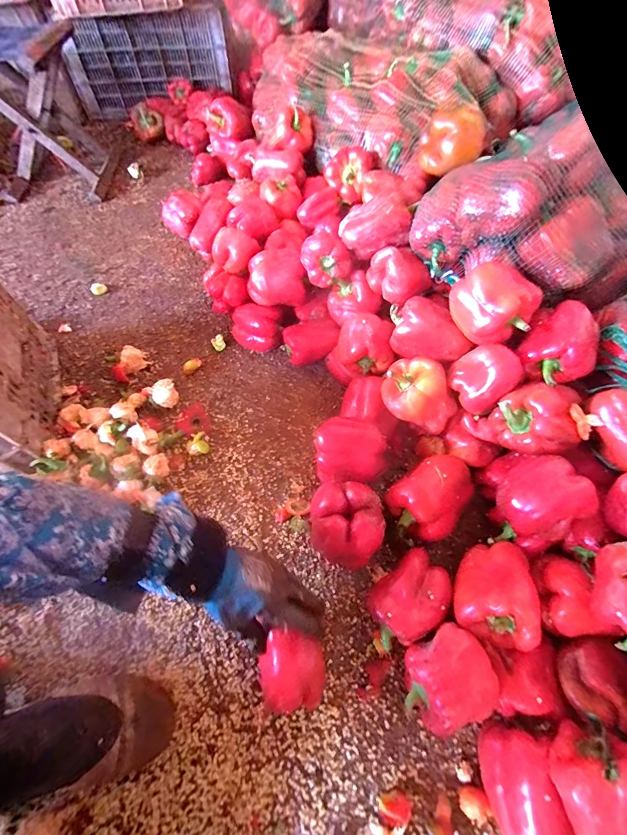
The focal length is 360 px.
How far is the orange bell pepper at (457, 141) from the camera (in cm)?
65.3
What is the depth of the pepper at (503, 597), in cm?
44.8
